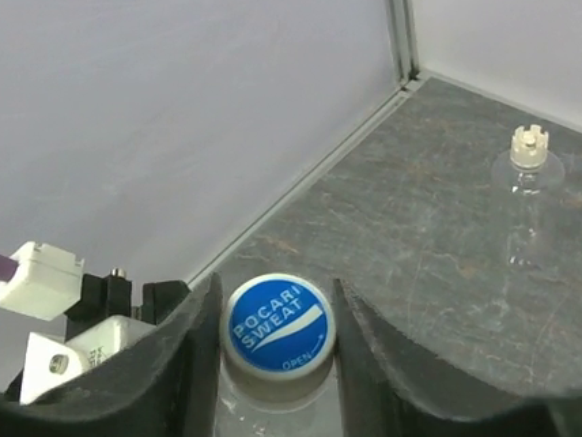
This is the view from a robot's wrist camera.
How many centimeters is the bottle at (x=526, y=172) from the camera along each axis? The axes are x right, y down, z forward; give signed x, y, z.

(23.7, -4.4, 51.7)

